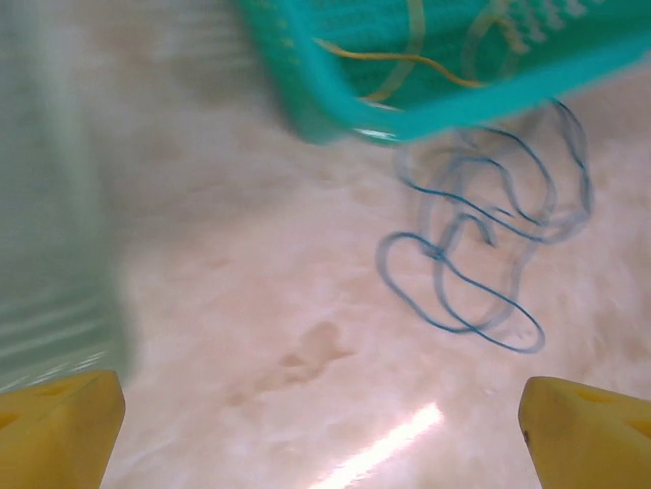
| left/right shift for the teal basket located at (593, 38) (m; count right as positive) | +0.18 |
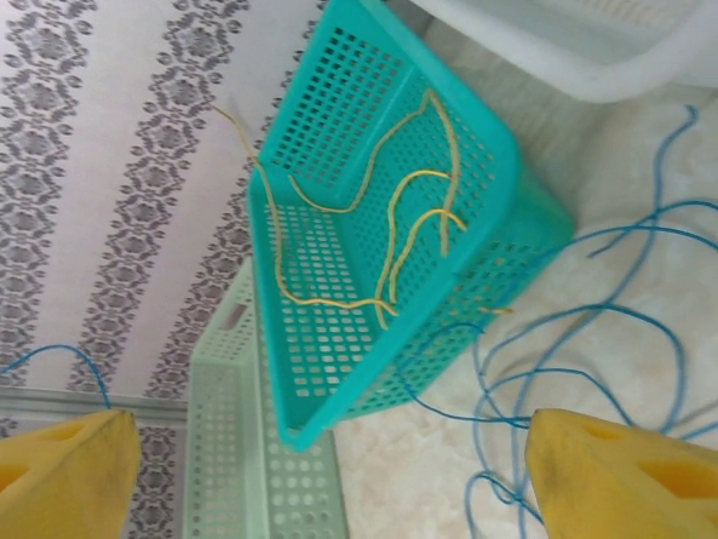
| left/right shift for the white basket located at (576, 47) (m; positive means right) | +0.11 |
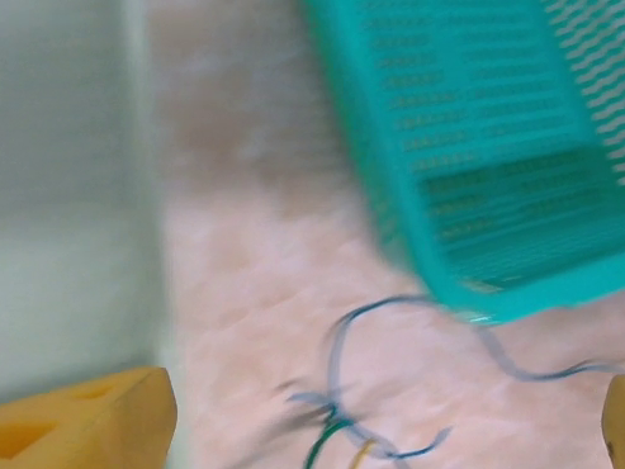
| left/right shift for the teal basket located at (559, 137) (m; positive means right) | +0.13 |
